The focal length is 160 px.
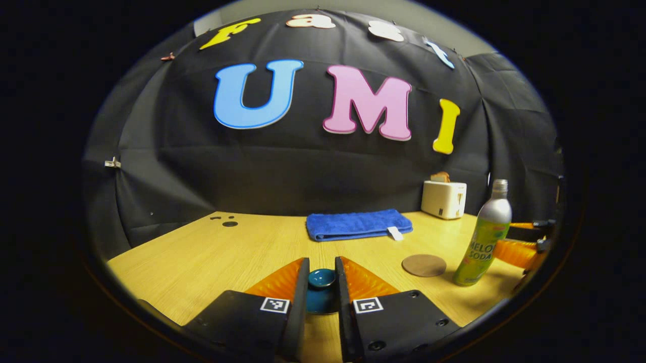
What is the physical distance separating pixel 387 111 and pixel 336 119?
0.686ft

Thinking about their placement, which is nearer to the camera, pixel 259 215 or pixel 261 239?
pixel 261 239

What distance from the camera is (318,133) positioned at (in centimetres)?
51.9

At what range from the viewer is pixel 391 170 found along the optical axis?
1.901ft

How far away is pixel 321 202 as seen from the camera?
58.1 centimetres

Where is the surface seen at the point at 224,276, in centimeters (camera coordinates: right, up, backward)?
(-16.3, -17.4, -18.6)

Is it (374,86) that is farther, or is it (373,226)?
(374,86)

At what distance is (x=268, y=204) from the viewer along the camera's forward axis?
566mm

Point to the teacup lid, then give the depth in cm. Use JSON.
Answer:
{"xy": [321, 278], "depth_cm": 10.6}

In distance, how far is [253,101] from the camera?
0.457 metres

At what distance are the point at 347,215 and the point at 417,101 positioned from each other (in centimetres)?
61.9

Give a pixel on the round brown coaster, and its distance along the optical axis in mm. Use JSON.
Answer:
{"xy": [424, 265], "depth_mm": 224}

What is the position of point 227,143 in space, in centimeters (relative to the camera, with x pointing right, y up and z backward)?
(-34.2, 16.4, -48.4)

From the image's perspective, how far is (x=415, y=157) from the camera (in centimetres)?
57.5

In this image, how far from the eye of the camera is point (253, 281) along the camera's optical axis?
0.192 metres

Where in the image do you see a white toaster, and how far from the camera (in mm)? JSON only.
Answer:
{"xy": [443, 198], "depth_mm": 498}

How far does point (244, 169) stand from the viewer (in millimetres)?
518

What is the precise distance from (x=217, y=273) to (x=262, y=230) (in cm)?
24.8

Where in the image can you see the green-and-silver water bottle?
[484, 237]

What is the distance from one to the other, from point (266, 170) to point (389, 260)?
0.479 metres

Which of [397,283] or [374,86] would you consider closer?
[397,283]
